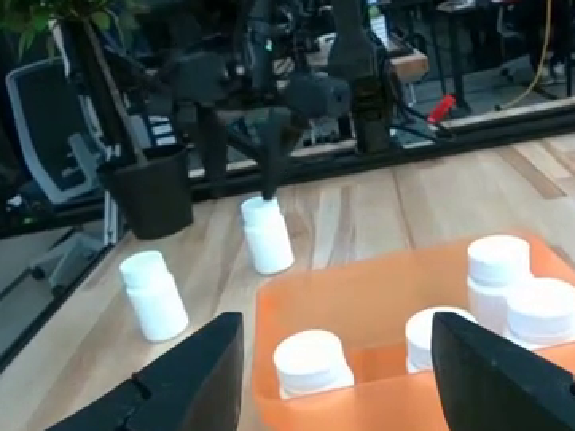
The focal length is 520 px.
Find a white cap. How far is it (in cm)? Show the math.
Pixel: (499, 253)
Edge pixels: (469, 260), (529, 260)
Apparent size = 529 - 469 = 60 px
True size ≈ 3.1 cm
Distance from the camera = focal length * true size / apparent size = 520 * 3.1 / 60 = 26.9 cm
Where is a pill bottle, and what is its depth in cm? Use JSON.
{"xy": [545, 299], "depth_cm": 26.1}
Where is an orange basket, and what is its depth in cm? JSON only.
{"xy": [363, 430], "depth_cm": 25.5}
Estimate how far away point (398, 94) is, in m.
0.714
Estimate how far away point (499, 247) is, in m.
0.282
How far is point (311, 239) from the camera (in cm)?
57.0
